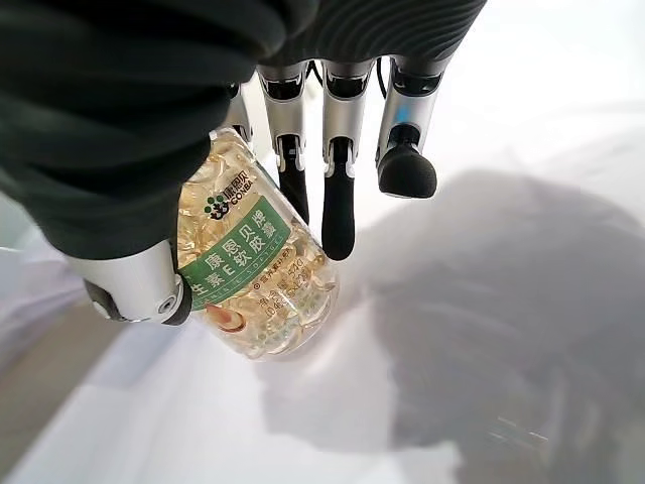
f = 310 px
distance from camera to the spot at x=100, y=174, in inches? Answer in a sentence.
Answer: The depth of the spot at x=100, y=174 is 1.6 inches.
